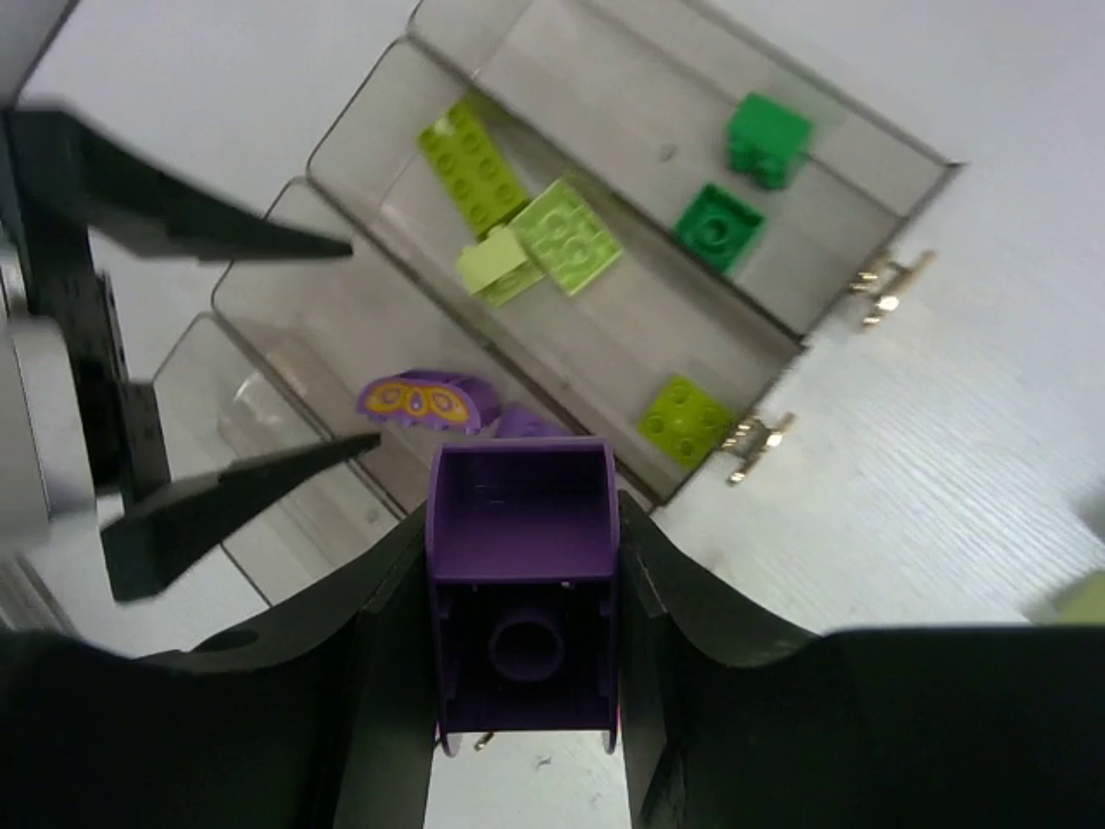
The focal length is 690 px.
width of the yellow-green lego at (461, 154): 3.0 cm
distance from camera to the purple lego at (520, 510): 12.9 cm
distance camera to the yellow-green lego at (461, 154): 32.9 cm
